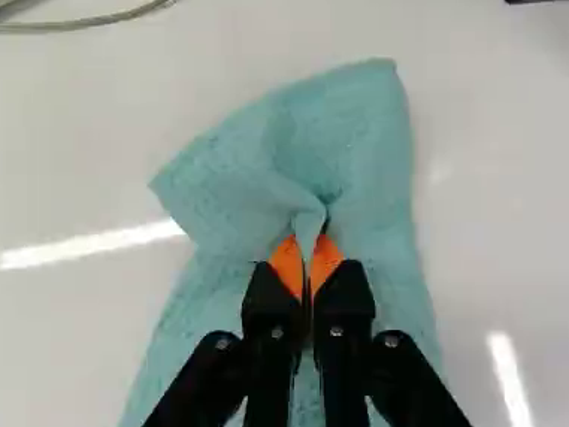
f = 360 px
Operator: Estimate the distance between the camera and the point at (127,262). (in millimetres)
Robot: 226 mm
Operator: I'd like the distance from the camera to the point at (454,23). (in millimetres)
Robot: 233 mm
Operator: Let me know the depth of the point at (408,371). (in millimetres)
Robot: 114 mm
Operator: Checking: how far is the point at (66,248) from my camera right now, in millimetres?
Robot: 229 mm
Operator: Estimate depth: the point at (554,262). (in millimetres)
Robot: 208 mm
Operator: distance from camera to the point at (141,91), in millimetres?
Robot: 241 mm
